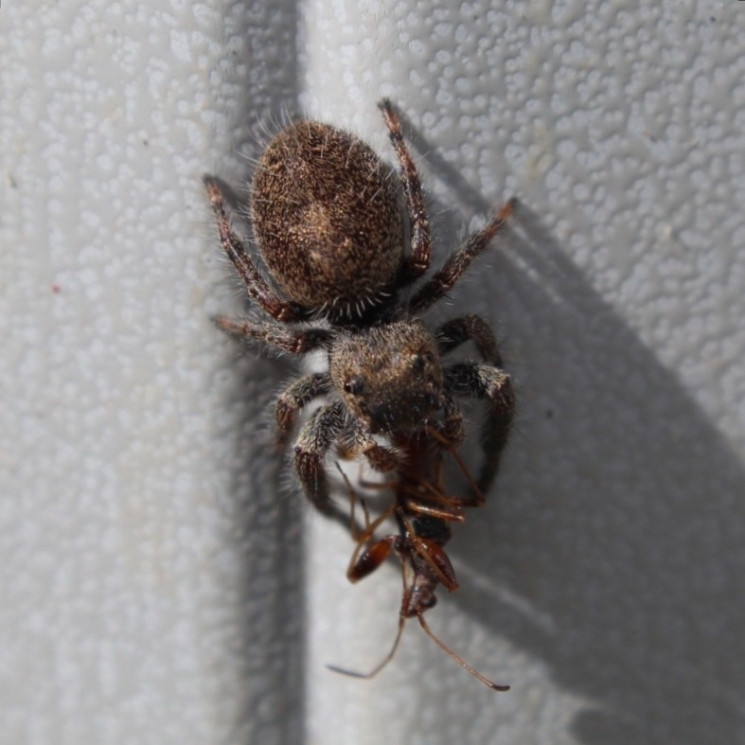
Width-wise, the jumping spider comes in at 0.9cm.
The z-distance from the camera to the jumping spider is 3.6cm.
